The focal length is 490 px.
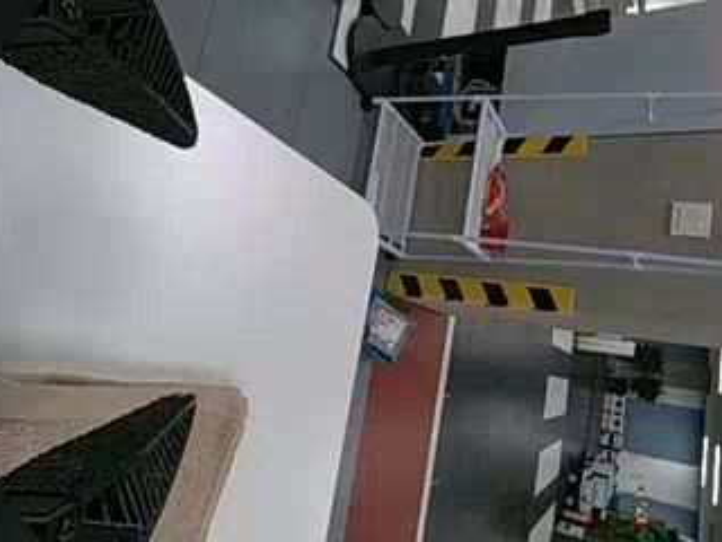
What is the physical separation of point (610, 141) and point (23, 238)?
2.003 meters

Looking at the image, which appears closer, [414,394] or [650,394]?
[414,394]

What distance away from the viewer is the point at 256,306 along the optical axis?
0.369 m

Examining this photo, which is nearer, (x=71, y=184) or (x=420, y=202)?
(x=71, y=184)

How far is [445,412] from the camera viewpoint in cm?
308.7

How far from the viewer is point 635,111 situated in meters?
1.752

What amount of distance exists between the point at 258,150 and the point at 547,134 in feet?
6.131

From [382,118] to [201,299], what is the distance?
5.660ft

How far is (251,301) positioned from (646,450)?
50.921ft

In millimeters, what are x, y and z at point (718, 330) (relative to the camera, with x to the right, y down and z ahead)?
(1283, 215, 1664)

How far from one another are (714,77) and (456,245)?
110.6 cm

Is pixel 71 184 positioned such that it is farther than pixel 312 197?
No

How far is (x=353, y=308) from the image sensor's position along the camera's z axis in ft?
1.538

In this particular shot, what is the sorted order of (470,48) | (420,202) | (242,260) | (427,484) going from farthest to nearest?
1. (427,484)
2. (420,202)
3. (470,48)
4. (242,260)

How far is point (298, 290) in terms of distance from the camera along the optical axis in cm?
40.6

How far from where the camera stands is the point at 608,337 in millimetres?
8056

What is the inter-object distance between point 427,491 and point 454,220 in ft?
5.656

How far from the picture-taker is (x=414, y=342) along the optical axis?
2552 millimetres

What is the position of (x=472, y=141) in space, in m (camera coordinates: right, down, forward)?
(0.490, -0.567, 2.106)

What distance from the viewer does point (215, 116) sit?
326mm

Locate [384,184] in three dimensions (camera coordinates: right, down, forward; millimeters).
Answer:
(101, -358, 2013)

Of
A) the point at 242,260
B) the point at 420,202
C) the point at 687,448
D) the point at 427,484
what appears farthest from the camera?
the point at 687,448

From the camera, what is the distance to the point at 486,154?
180.4cm
